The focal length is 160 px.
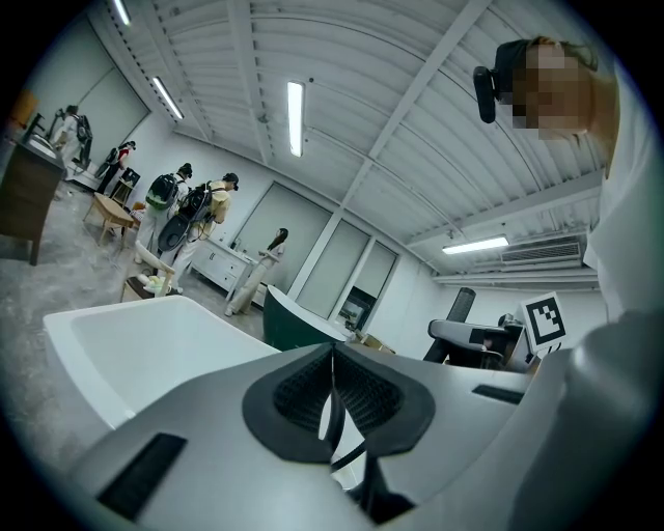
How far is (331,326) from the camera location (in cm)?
315.7

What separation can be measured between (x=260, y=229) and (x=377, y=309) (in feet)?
10.048

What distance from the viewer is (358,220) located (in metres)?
3.459

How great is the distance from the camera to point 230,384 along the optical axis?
76 millimetres

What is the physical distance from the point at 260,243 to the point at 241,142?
247.5 centimetres

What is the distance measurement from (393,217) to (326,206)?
147.2 cm

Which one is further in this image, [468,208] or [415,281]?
[415,281]

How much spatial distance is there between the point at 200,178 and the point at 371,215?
4.145 metres

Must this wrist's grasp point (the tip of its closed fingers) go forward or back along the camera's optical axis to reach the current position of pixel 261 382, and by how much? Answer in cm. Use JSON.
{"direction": "back", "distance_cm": 3.0}

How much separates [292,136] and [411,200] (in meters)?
2.071

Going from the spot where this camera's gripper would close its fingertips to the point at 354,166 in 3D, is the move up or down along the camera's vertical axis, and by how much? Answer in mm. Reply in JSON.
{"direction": "up", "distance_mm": 1671}

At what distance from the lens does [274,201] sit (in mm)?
3228

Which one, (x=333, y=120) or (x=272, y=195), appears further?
(x=272, y=195)

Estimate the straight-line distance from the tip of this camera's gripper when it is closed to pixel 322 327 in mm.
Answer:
2039

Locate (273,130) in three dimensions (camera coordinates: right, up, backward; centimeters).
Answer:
(-100.1, 237.1, -213.2)

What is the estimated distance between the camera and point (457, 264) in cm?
307.0

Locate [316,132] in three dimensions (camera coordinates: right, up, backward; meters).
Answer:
(-0.180, 1.742, -1.670)

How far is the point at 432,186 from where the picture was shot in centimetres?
183.9

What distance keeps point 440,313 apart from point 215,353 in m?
4.351

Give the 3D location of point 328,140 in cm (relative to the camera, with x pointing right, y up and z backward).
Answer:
(-3.6, 188.4, -198.3)

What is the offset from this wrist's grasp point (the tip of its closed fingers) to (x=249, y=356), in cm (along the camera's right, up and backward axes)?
(-44.7, -43.9, -61.2)

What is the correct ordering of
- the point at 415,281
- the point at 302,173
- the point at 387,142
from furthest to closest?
the point at 415,281, the point at 302,173, the point at 387,142

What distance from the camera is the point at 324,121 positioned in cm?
168.6

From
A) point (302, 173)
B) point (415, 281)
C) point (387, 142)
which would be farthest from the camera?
point (415, 281)

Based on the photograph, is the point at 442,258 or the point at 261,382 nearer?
the point at 261,382

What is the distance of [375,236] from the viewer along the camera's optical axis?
11.398 ft

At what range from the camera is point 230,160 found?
297.6cm
